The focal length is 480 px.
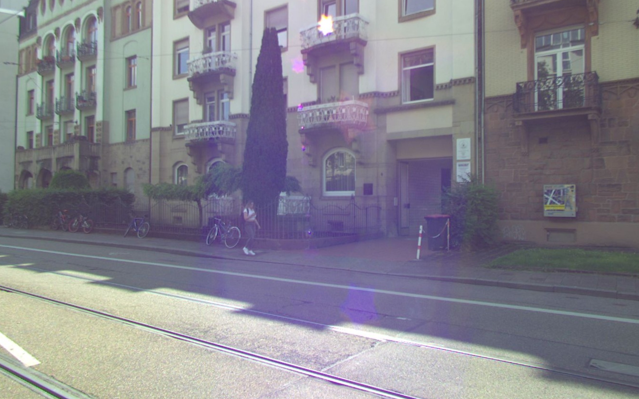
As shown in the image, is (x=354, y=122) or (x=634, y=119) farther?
(x=354, y=122)

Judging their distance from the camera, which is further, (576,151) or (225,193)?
(225,193)

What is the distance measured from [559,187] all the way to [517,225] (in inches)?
72.2

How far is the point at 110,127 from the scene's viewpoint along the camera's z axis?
31729mm

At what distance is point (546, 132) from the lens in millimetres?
16100

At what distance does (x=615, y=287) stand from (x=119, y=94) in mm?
30097

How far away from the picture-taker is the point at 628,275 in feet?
32.1

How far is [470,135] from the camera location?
17.3 m

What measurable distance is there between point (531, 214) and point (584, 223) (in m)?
1.56

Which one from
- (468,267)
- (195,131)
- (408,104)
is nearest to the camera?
(468,267)

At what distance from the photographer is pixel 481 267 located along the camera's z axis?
1140cm

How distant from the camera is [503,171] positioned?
55.3 ft

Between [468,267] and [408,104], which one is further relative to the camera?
[408,104]

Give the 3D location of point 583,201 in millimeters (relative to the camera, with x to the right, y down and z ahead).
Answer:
(8353, 47, 15445)

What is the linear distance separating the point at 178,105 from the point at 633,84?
73.1 feet

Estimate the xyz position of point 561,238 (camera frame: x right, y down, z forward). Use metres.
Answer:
(7.91, 1.24, 15.97)

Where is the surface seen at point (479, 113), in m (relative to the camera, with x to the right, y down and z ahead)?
(5.75, -3.02, 17.34)

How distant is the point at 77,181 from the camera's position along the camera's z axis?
26219 mm

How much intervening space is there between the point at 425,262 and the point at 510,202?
6.00 m

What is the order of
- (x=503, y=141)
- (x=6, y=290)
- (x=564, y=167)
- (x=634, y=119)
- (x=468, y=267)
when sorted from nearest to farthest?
(x=6, y=290) < (x=468, y=267) < (x=634, y=119) < (x=564, y=167) < (x=503, y=141)

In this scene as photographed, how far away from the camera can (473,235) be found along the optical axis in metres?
15.0

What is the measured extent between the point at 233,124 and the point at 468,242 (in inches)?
553

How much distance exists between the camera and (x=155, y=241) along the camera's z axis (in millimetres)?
18277
